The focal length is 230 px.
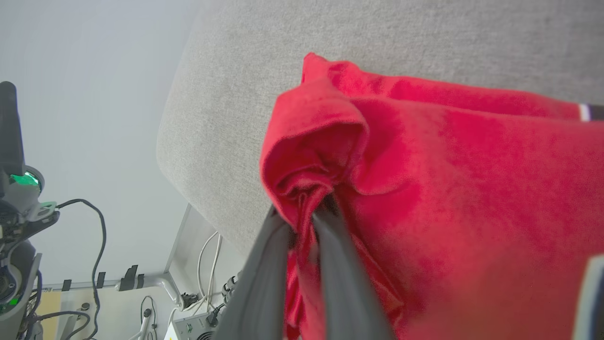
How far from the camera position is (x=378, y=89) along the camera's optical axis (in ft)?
0.426

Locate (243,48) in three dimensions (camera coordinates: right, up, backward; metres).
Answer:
(-0.071, 0.147, -0.284)

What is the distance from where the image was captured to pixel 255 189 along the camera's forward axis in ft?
0.746

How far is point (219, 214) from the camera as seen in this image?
26.6 cm

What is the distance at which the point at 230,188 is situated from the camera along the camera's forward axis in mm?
260

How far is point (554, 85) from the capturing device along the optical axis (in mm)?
96

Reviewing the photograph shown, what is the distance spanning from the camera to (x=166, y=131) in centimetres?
42.7

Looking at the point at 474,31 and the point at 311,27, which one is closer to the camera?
the point at 474,31

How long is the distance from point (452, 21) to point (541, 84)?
60 mm

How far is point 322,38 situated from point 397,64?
0.077m

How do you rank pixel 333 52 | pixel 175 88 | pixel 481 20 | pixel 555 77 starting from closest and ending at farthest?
pixel 555 77, pixel 481 20, pixel 333 52, pixel 175 88

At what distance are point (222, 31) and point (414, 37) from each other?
30.3cm

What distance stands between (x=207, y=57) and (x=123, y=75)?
0.327 m

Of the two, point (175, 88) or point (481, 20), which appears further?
point (175, 88)

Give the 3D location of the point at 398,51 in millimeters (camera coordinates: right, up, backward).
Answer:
(63, 75, -147)

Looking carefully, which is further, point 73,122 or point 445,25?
point 73,122

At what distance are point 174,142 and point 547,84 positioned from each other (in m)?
0.434

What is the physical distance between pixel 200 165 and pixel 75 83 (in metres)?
0.439

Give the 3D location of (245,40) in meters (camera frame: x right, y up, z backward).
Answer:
(-0.069, 0.157, -0.285)

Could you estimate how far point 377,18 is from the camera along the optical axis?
0.535 feet

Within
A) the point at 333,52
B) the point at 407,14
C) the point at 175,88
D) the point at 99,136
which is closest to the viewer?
the point at 407,14

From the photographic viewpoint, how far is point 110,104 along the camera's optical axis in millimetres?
537

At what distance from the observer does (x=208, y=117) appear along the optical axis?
12.36 inches
